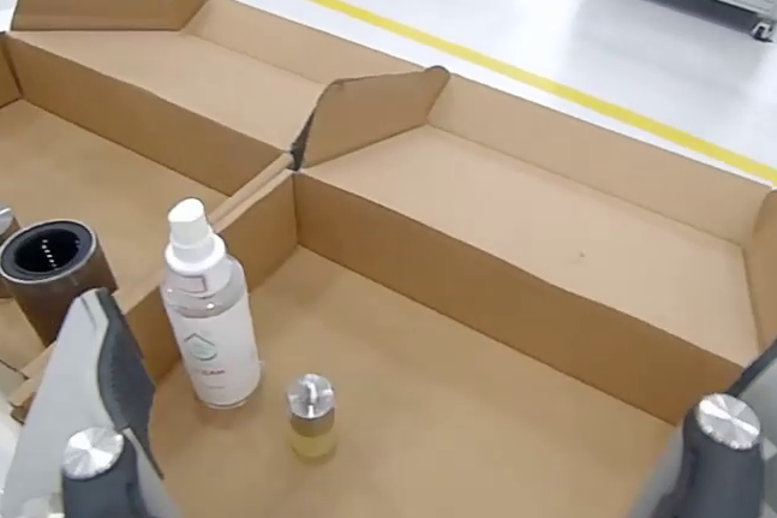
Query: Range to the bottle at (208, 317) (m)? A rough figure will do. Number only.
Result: 0.28
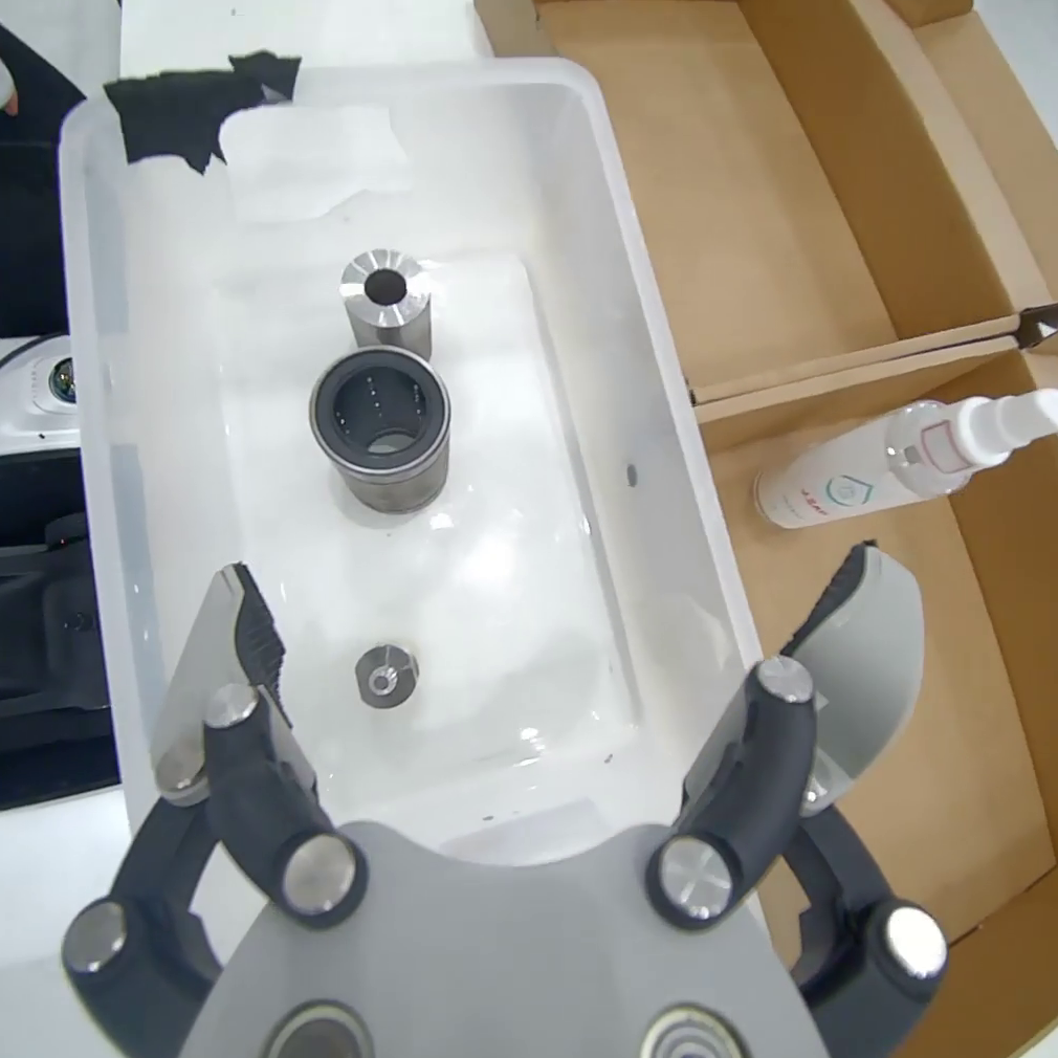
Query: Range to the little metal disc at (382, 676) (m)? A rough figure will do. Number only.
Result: 0.19
